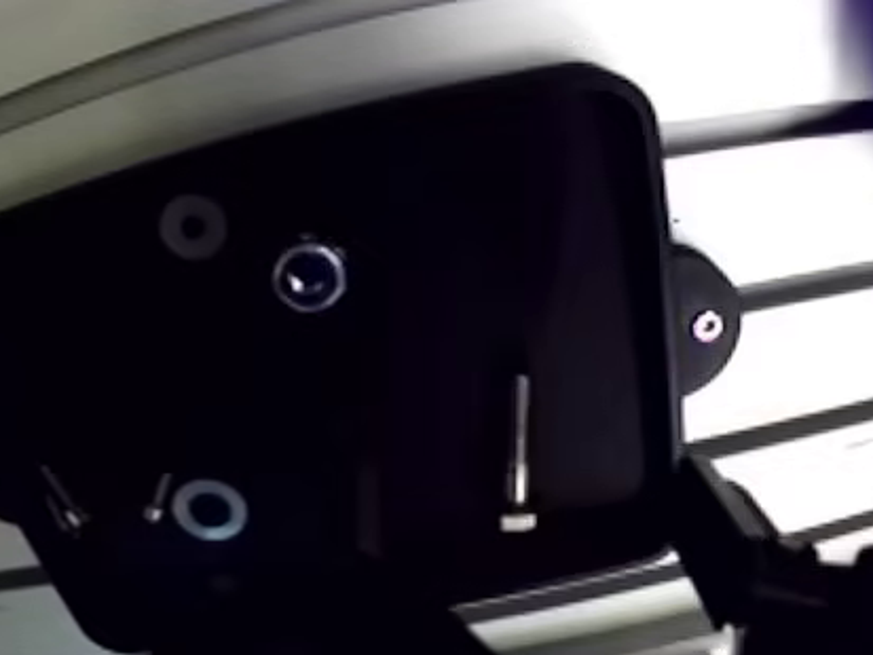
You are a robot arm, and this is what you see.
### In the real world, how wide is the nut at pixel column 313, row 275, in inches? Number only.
0.7

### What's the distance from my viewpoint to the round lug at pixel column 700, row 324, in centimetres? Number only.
21.1

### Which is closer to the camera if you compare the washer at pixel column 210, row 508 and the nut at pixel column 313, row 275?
nut

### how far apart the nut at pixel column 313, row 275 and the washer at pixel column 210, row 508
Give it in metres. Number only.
0.084

